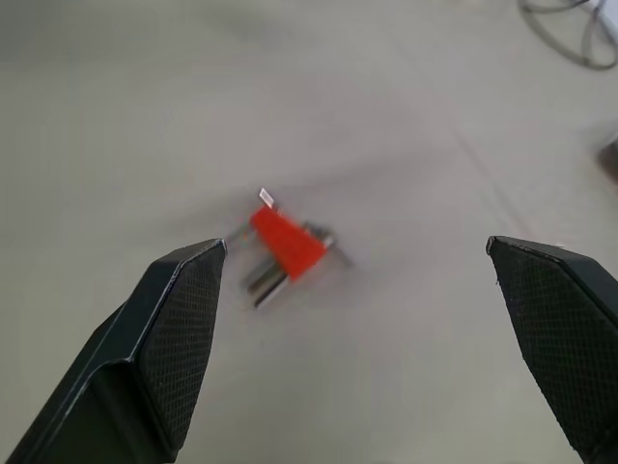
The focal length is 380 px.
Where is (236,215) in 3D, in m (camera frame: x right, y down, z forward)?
(-0.045, -0.011, 0.250)

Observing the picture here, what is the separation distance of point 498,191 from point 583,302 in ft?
1.029

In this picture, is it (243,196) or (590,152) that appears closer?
(243,196)

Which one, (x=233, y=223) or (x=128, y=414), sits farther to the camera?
(x=233, y=223)

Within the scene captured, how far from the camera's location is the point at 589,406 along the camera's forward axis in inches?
2.56

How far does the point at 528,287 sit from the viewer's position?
8.4 cm

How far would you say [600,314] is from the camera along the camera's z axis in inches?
2.46

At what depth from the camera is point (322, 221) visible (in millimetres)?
266

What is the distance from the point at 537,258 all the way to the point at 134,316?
0.080 m

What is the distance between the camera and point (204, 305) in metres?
0.085

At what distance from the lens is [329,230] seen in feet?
0.865

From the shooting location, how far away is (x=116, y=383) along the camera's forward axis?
5.8 cm

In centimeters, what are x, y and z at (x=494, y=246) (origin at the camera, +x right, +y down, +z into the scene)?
(5.1, 0.4, 10.1)

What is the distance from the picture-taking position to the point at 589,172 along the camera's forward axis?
15.66 inches

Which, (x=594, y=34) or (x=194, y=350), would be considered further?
(x=594, y=34)

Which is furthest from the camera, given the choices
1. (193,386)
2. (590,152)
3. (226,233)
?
(590,152)

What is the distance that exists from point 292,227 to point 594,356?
18.5cm

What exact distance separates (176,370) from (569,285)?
7.4cm

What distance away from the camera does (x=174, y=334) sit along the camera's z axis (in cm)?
6.9

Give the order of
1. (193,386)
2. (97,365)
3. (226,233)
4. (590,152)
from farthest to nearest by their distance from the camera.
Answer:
(590,152) → (226,233) → (193,386) → (97,365)

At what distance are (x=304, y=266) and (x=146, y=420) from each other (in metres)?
0.167

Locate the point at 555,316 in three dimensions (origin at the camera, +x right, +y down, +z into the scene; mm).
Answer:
(49, 16, 74)
